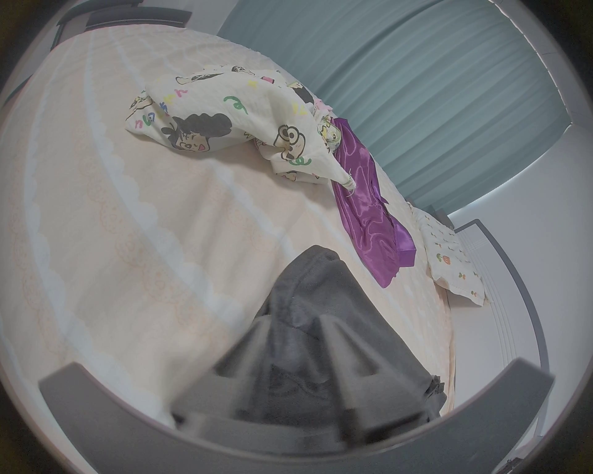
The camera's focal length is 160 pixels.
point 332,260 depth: 14 cm
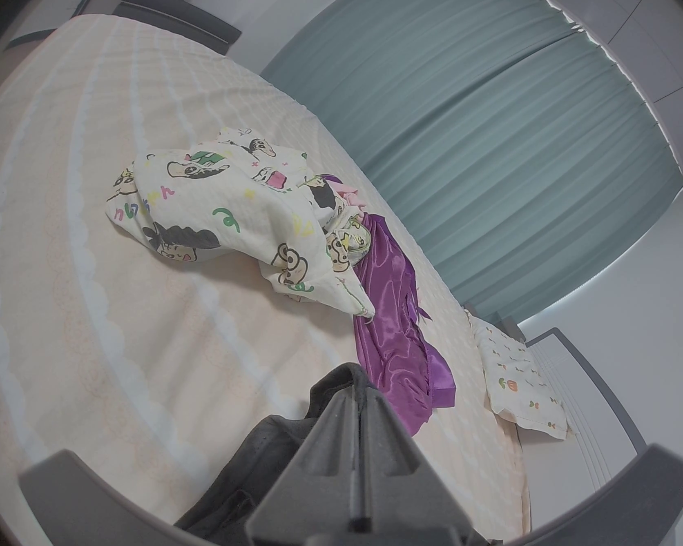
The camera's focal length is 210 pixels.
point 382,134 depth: 131 cm
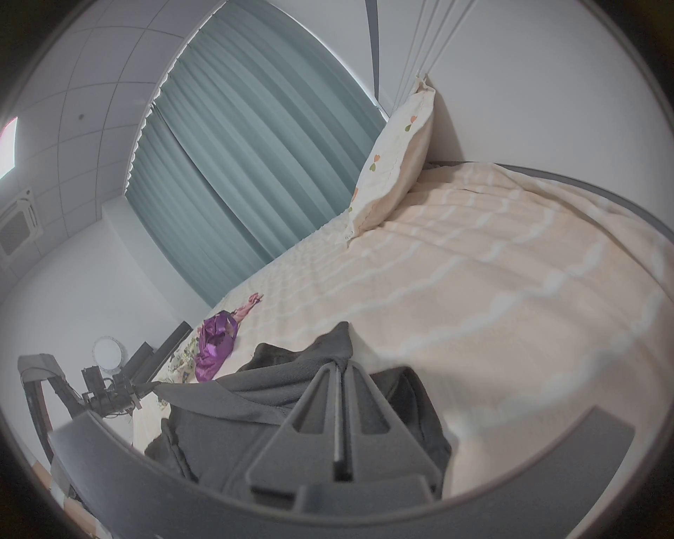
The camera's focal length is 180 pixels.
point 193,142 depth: 122 cm
